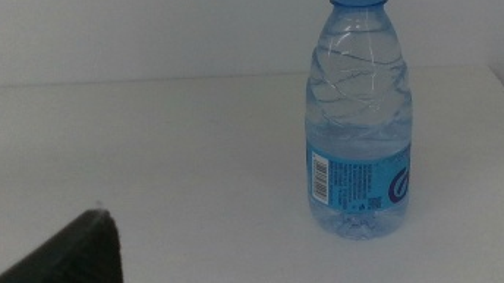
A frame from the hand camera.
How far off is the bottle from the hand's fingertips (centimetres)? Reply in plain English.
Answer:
Straight-line range from the fingertips to the bottle: 27.5 centimeters.
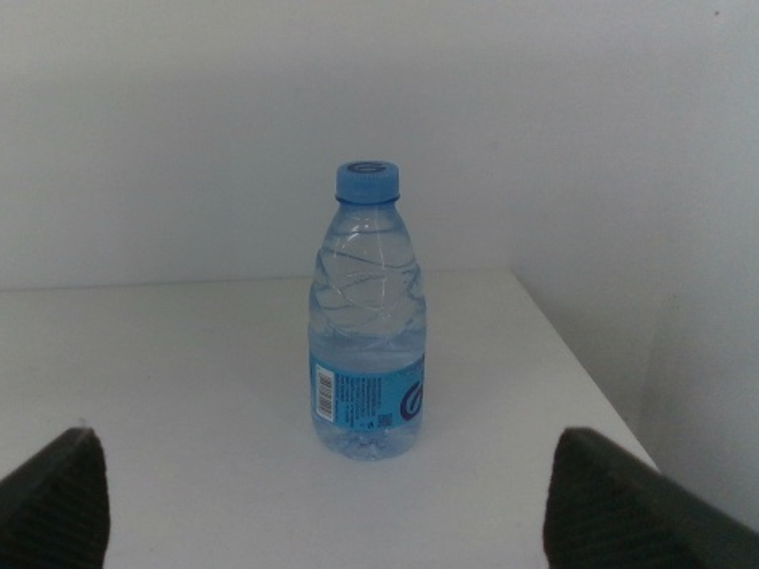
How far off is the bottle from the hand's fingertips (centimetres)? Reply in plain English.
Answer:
Straight-line range from the fingertips to the bottle: 27.4 centimeters.
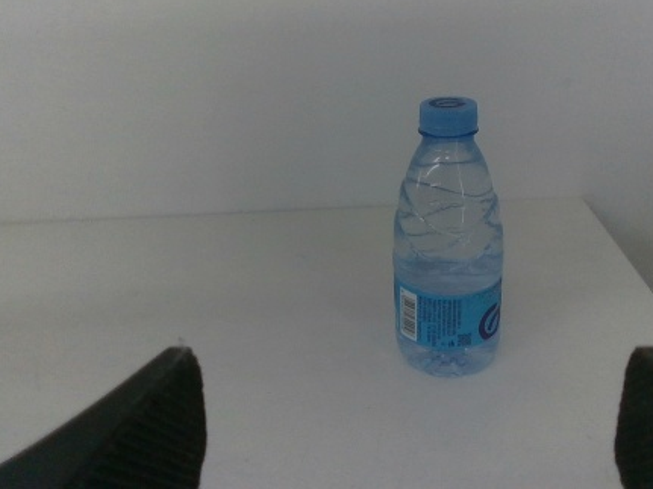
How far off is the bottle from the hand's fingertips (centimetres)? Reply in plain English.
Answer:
Straight-line range from the fingertips to the bottle: 27.4 centimeters.
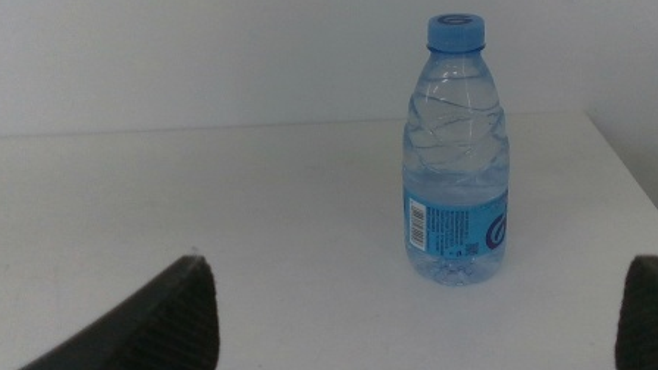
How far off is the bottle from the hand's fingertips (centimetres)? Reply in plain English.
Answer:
Straight-line range from the fingertips to the bottle: 27.5 centimeters.
